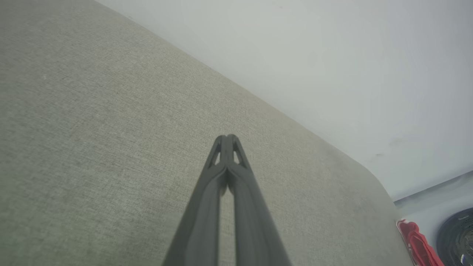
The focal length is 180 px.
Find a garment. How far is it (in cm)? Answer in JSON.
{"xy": [415, 240], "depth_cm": 40.2}
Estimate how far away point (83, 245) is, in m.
0.127
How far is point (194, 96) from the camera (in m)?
0.306
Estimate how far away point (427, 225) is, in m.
0.923
